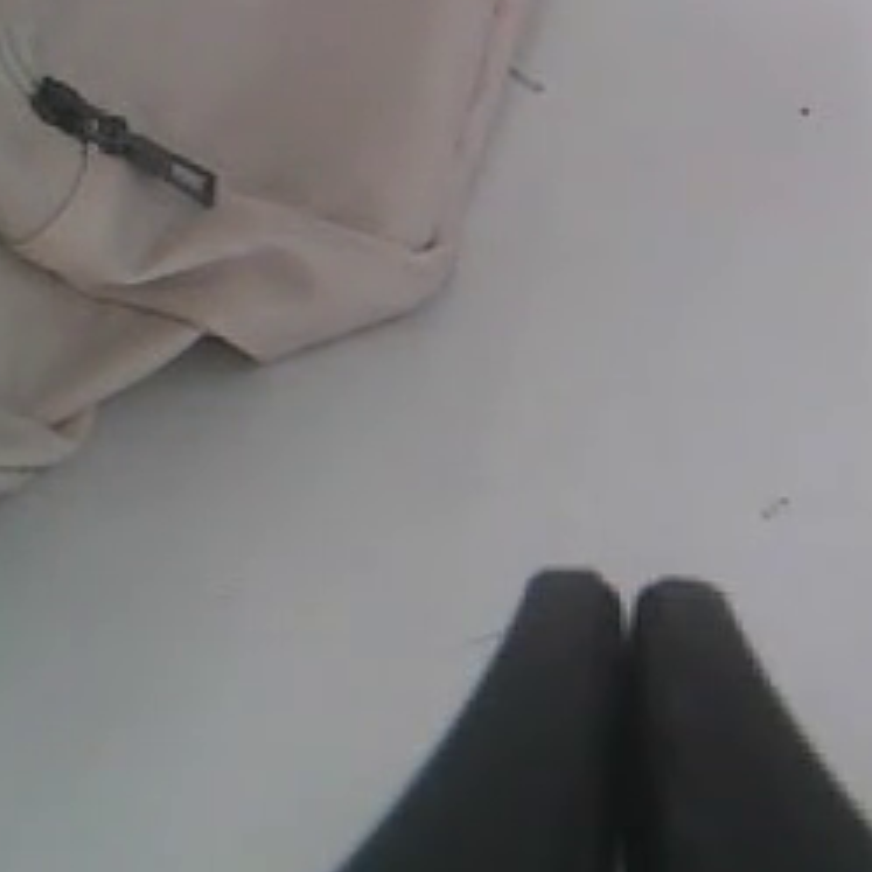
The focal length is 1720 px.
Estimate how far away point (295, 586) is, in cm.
33.5
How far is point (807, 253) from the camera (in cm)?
43.4
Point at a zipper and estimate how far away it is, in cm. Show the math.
Pixel: (57, 103)
Opposite edges: (36, 92), (214, 198)
Apparent span = √((214 - 36)² + (198 - 92)²) = 207 px
Physical span ≈ 4.2 cm
Distance from the camera = focal length · physical span / apparent span = 1720 · 4.2 / 207 = 34.9 cm
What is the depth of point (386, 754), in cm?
30.3
